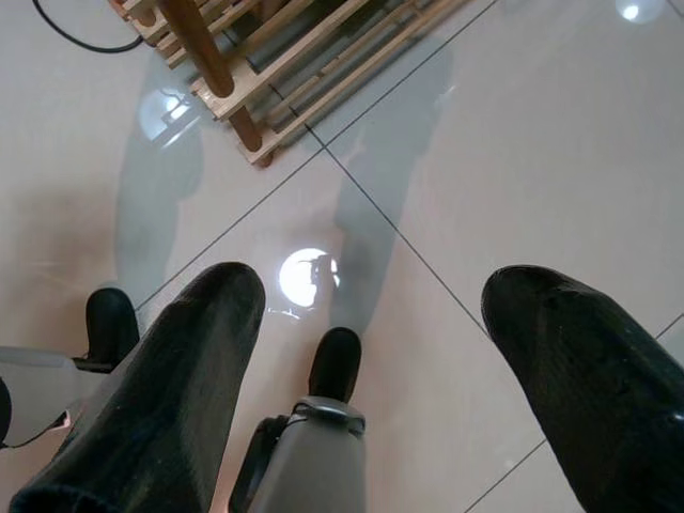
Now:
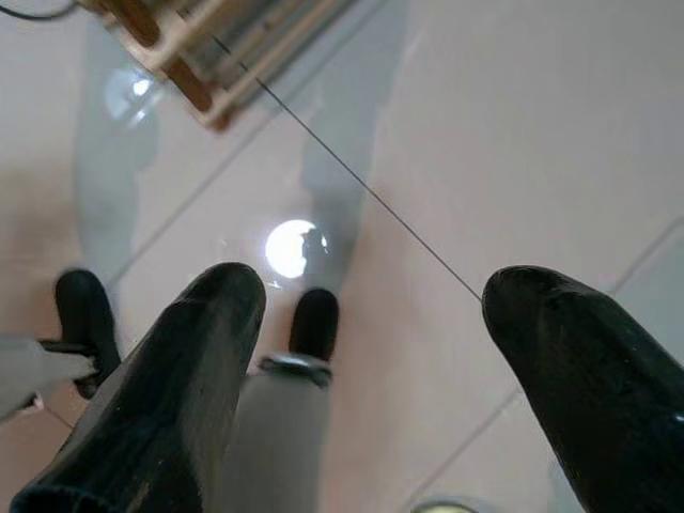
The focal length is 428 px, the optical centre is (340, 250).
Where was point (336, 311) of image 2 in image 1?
[358, 352]
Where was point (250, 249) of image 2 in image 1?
[280, 283]
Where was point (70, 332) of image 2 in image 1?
[97, 351]
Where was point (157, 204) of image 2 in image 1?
[194, 232]
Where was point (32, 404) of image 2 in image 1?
[62, 424]
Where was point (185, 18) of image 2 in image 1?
[257, 71]
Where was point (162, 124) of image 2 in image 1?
[207, 156]
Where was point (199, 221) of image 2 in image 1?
[233, 252]
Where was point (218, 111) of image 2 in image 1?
[265, 150]
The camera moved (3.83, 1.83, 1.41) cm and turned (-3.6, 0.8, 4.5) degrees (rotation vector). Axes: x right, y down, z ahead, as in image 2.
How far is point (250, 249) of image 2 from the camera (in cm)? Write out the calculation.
In image 1: (280, 283)
Lens distortion: small
Corrected for the turn = (280, 283) rotated by (3.6, -0.8, -4.5) degrees = (276, 261)
Disparity in x = 276 - 250 = 26 px
Pixels from centre = 276 - 340 = -64 px
Depth = (focal length × move right - pixels from centre × move ahead) / disparity = (428 × 3.83 - (-64) × 1.41) / 26 = (1639.24 - (-90.24)) / 26 = 1729.48 / 26 = 66.5 cm
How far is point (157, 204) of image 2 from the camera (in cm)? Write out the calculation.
In image 1: (194, 232)
Lens distortion: small
Corrected for the turn = (194, 232) rotated by (3.6, -0.8, -4.5) degrees = (185, 217)
Disparity in x = 185 - 157 = 28 px
Pixels from centre = 185 - 340 = -155 px
Depth = (focal length × move right - pixels from centre × move ahead) / disparity = (428 × 3.83 - (-155) × 1.41) / 28 = (1639.24 - (-218.55)) / 28 = 1857.79 / 28 = 66.3 cm
